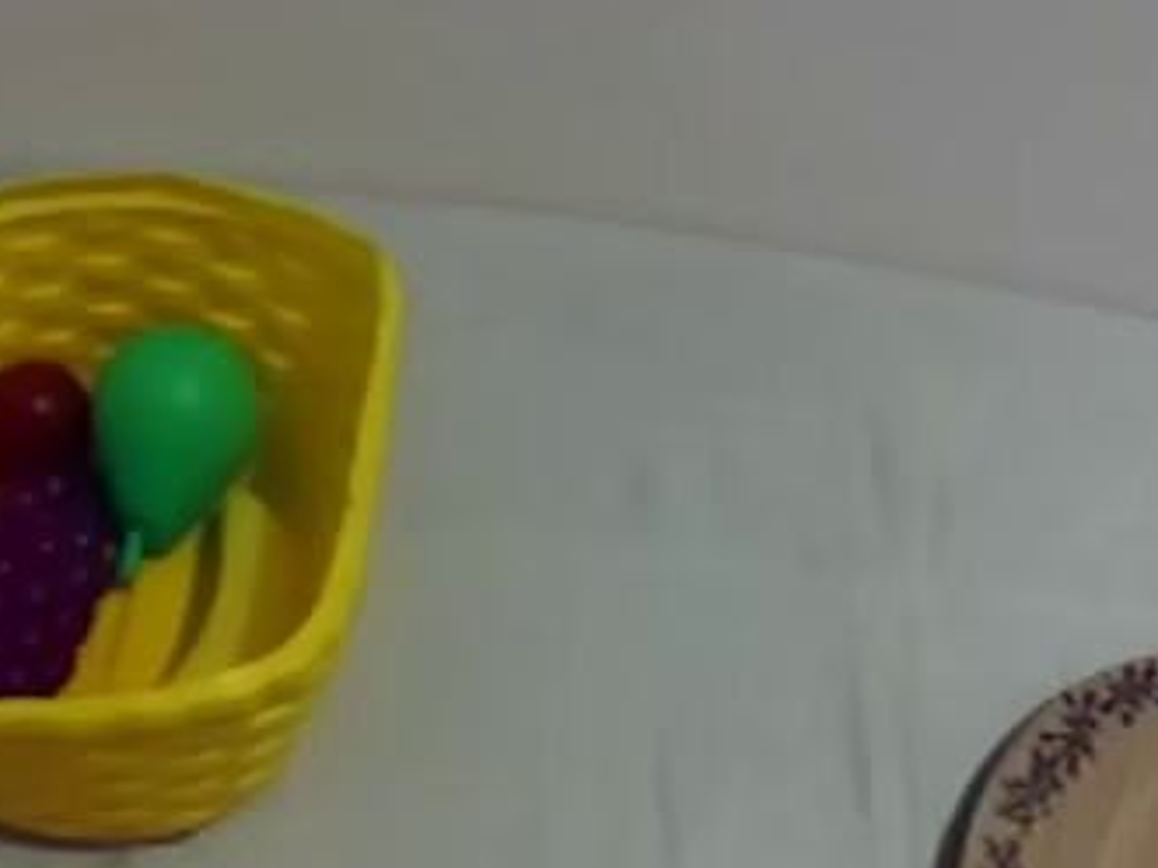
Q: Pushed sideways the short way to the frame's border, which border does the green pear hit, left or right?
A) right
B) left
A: B)
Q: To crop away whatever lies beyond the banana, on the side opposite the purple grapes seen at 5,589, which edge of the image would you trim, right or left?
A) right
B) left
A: A)
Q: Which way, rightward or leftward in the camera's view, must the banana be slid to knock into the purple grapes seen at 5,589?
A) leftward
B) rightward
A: A)
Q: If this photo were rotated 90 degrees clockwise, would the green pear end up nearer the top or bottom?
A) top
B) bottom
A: A)
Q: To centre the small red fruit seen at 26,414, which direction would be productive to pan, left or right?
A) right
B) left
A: B)
